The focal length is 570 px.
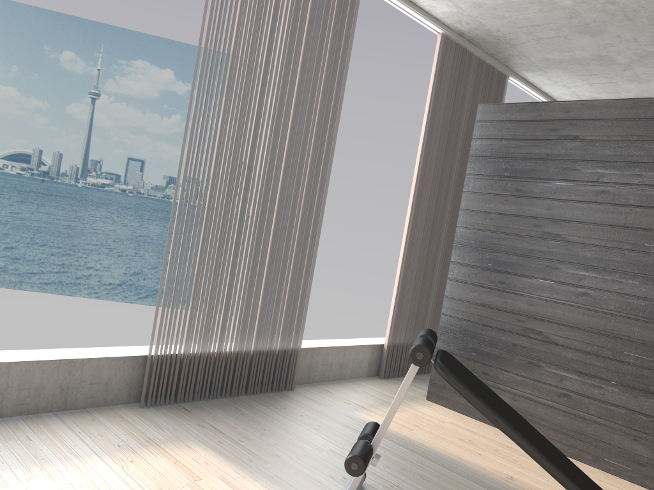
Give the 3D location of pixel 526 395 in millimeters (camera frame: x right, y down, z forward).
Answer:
(1256, 950, 3564)

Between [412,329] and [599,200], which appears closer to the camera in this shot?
[599,200]

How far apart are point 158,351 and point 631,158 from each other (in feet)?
9.42

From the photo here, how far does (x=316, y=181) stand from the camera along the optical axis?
3.66m

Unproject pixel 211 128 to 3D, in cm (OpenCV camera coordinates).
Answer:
(-62, -63, 304)

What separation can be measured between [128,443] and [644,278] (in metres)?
2.83

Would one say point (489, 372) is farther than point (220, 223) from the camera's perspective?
Yes

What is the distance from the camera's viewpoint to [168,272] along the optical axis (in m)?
3.00

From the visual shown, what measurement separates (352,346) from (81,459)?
228 centimetres

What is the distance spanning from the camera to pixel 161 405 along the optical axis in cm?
307

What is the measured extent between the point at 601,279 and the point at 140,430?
8.74ft

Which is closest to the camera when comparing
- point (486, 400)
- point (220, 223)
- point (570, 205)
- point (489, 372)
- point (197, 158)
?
point (486, 400)

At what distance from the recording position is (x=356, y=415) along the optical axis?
3.47m

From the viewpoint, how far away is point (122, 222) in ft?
102

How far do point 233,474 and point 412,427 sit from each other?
1.36 metres

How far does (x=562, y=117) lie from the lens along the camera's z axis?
11.7ft

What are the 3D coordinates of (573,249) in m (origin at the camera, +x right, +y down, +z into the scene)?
(1.50, 0.03, 3.45)

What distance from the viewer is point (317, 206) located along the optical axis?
3.68 m

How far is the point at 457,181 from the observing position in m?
4.81

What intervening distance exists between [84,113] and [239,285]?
30346mm

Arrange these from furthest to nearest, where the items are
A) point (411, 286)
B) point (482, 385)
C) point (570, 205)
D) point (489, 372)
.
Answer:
point (411, 286)
point (489, 372)
point (570, 205)
point (482, 385)

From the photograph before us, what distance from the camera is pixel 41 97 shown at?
29.5 meters

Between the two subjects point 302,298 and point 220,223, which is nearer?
point 220,223
